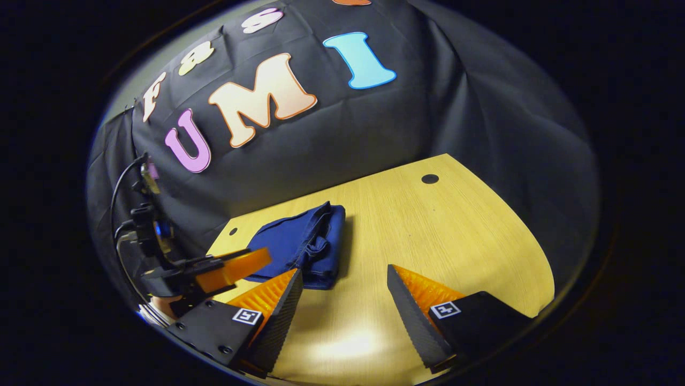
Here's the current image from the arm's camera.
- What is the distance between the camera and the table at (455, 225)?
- roughly 32.1 cm
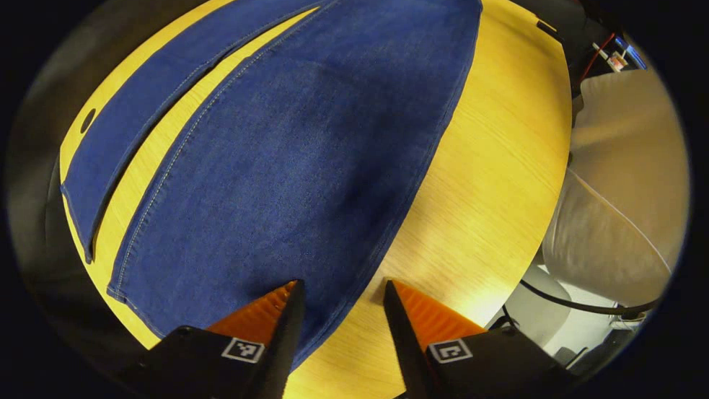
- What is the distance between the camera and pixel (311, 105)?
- roughly 15.1 cm
